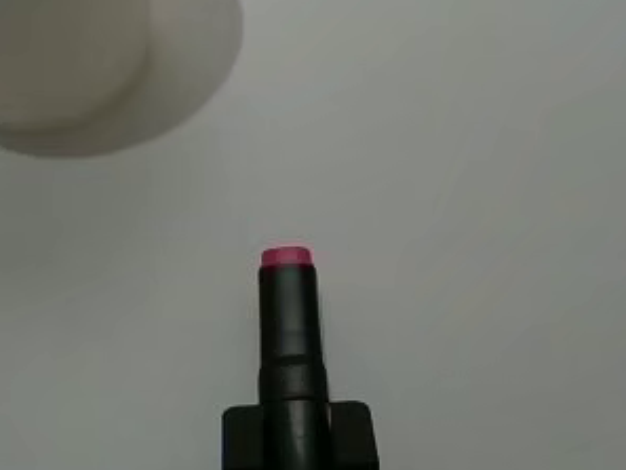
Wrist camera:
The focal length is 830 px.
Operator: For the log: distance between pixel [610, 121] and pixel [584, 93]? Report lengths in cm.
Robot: Somewhere around 1.1 cm.
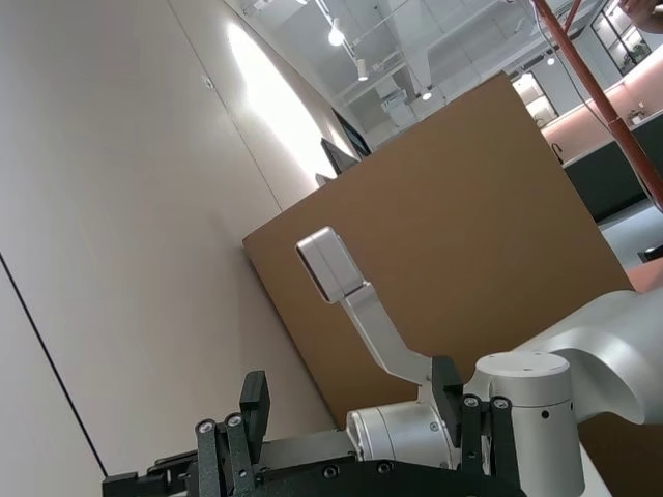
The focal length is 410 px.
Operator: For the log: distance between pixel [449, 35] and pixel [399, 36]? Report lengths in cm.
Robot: Somewhere around 80.4 cm.
